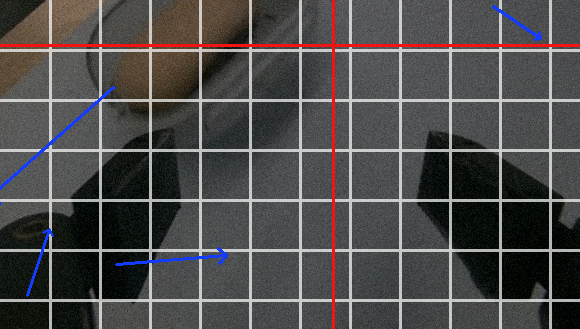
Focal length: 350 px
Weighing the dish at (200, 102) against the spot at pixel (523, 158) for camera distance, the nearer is the dish at (200, 102).
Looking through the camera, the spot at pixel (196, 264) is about 195mm away.
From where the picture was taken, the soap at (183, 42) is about 167mm away.
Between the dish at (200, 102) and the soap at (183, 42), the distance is 32mm.
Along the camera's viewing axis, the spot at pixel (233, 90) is 168mm out.
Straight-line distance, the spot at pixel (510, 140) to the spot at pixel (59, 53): 297mm.
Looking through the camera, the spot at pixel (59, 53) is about 237mm away.
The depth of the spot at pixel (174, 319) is 188mm.
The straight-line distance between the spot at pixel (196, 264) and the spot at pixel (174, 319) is 31mm.
